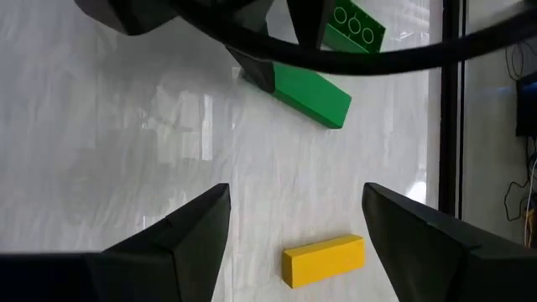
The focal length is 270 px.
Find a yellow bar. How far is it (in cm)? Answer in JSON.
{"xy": [324, 257], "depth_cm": 22.1}
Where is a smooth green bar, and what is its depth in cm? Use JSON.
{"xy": [310, 95], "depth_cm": 21.4}
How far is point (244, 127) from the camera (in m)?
0.205
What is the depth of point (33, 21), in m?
0.149
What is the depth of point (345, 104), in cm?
22.9
